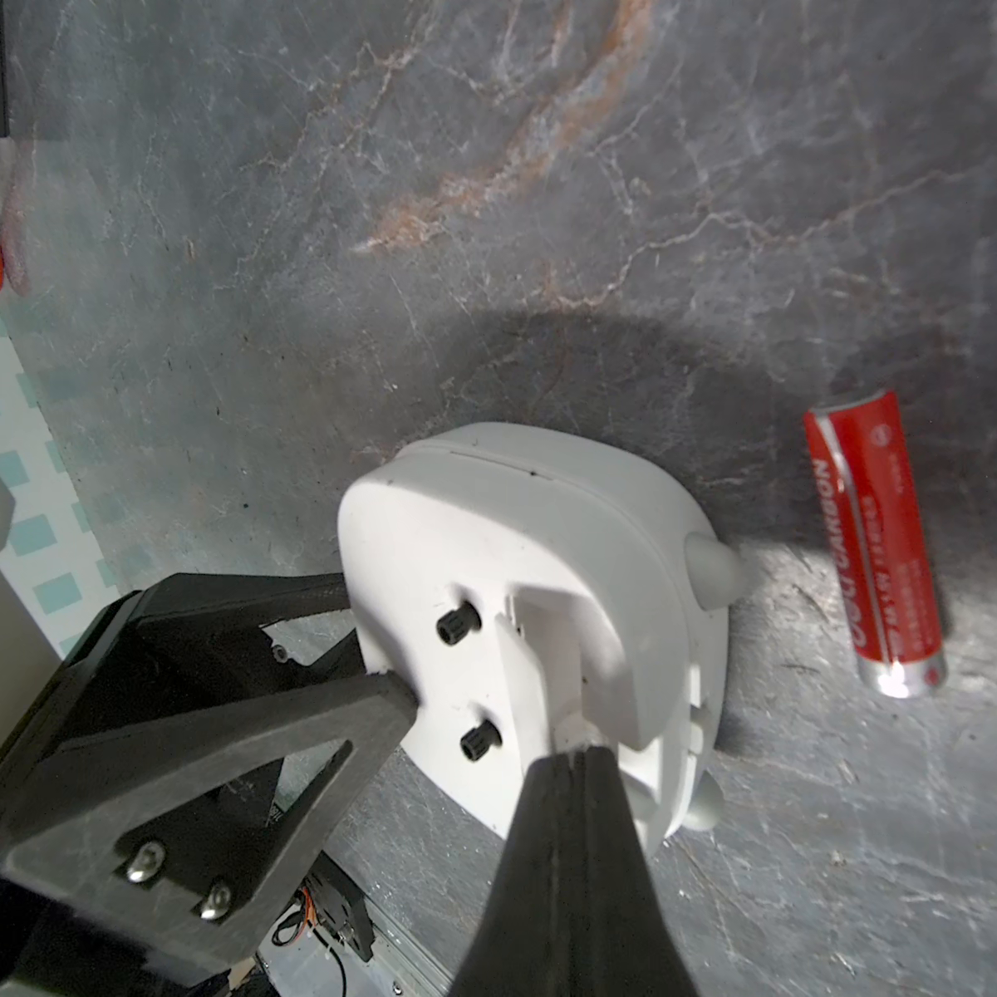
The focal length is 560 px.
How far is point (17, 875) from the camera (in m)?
0.110
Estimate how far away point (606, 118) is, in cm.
10.4
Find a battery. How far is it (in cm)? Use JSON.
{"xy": [856, 430], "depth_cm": 8.4}
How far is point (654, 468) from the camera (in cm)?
11.9
